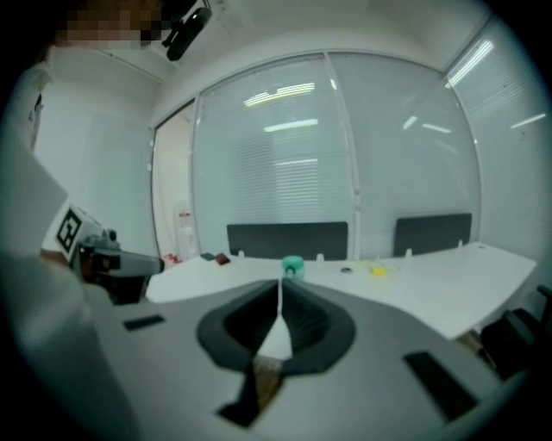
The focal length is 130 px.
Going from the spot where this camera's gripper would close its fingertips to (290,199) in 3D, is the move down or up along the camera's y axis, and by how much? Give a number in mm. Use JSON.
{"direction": "up", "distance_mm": 163}

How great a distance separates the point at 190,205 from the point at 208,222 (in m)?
0.256

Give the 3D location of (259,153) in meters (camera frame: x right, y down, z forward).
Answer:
(-0.130, -0.431, 0.826)

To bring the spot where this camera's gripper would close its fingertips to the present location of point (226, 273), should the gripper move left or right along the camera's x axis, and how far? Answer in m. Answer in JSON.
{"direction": "left", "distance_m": 0.291}

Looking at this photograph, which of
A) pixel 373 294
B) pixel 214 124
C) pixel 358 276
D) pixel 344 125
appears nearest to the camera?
pixel 373 294

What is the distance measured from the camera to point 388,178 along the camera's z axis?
0.619m

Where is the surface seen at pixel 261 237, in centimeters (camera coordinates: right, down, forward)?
(-10.7, 13.3, 83.4)

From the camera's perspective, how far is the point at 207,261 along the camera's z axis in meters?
0.849

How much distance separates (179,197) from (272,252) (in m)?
2.120

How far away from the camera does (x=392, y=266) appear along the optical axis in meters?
0.557

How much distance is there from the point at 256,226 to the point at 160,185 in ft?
6.432

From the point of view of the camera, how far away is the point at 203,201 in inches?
38.99

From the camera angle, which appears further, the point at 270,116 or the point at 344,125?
the point at 270,116

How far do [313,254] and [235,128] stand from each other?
41.78 inches

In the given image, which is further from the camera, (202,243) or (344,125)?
(202,243)

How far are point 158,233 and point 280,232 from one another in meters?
1.972

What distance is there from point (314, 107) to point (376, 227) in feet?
2.858

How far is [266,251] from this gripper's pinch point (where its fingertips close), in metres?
0.753

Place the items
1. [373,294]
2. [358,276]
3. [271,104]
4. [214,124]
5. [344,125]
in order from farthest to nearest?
[214,124]
[271,104]
[344,125]
[358,276]
[373,294]

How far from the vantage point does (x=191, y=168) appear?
998 mm

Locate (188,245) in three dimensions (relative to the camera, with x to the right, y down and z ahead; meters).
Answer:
(-1.452, 0.469, 1.830)

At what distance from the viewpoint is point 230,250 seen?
3.004 ft

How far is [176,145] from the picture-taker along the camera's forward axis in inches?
69.19

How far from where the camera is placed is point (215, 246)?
99.1 cm

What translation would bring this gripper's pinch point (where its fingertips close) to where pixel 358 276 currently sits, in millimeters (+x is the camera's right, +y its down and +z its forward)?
(399, 241, 437)

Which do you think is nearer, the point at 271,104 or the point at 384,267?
the point at 384,267

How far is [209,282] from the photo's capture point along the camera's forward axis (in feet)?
1.919
